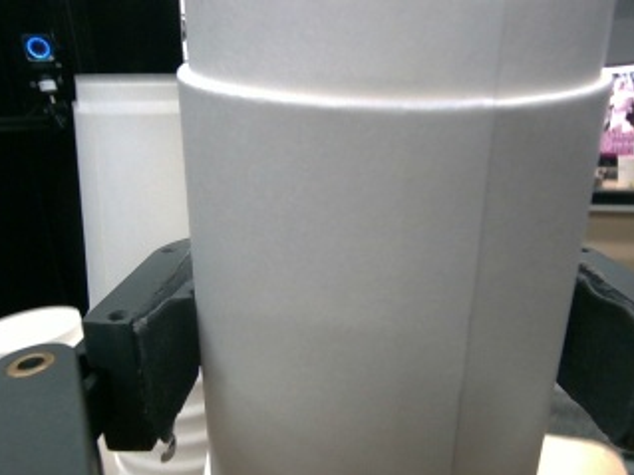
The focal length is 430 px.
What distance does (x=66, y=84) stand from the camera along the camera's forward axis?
4.353ft

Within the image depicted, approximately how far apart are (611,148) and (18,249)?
210.5 centimetres

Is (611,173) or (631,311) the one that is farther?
(611,173)

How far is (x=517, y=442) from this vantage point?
0.068m

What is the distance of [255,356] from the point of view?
6.2 cm

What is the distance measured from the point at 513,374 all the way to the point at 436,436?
1.4 centimetres

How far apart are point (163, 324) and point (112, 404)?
0.046 feet

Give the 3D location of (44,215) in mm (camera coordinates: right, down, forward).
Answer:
(-833, -67, 1353)

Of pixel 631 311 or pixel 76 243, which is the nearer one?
pixel 631 311

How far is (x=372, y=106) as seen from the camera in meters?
0.045

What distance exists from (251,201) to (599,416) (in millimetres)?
69

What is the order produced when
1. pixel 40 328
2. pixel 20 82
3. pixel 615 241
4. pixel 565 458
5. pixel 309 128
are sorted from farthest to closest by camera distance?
1. pixel 615 241
2. pixel 20 82
3. pixel 565 458
4. pixel 40 328
5. pixel 309 128

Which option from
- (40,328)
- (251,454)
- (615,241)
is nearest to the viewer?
(251,454)

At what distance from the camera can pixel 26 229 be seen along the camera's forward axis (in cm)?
130.4

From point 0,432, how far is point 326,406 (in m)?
0.039

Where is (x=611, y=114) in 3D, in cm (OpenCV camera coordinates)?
(115.7, -48.4, 163.8)

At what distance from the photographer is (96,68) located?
1.346m

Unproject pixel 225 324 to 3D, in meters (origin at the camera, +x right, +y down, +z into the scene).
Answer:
(-0.013, 0.013, 0.064)

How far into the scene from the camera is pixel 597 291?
73 millimetres

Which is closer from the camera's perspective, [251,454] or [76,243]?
[251,454]

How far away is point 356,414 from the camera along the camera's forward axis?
2.35 inches

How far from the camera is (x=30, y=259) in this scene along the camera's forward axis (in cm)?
132.2

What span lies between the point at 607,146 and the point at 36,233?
81.12 inches
